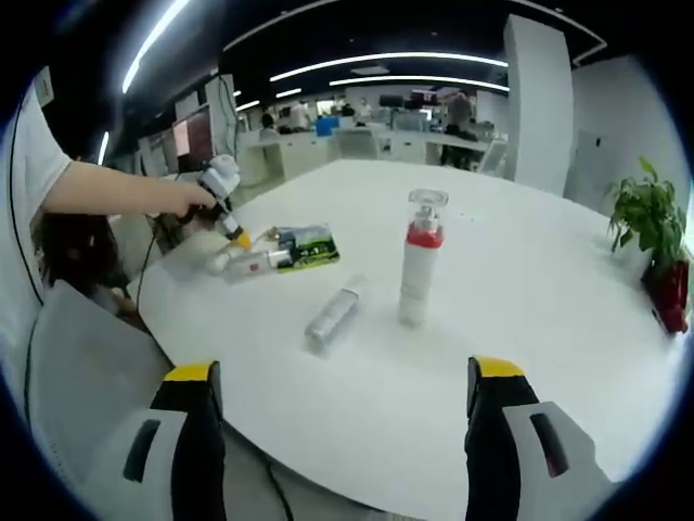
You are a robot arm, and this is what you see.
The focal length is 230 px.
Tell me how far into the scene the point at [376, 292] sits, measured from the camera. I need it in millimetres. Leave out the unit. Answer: 344
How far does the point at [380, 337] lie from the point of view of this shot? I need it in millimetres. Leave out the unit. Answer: 278
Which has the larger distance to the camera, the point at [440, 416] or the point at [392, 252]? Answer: point at [392, 252]
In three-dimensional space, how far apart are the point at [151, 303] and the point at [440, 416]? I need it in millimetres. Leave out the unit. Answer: 540
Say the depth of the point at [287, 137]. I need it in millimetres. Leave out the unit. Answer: 3047
